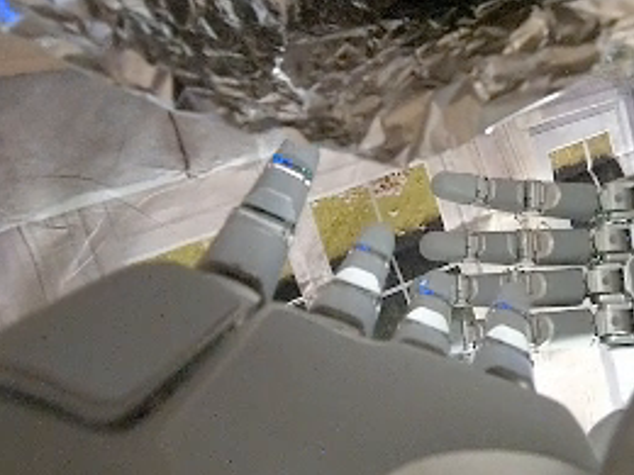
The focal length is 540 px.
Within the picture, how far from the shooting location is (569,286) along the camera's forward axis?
0.266 meters

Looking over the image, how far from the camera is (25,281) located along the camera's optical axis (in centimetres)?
61.3

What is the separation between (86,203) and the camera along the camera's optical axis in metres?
0.614

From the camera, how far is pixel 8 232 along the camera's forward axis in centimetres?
60.7

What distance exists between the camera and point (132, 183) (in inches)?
24.38

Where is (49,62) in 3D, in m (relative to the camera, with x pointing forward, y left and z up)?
(0.569, 0.233, 0.150)

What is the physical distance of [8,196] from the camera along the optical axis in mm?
603

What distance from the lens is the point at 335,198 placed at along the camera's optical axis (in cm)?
65.7

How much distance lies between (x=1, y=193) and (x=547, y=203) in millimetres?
524

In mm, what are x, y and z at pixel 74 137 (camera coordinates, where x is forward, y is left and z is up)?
(611, 228, 93)

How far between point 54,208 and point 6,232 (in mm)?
44

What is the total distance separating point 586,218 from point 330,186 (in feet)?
1.344

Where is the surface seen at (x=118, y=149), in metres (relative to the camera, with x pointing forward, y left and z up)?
(0.617, 0.191, 0.084)

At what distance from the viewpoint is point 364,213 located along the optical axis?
659 millimetres

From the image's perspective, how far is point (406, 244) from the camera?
2.166ft
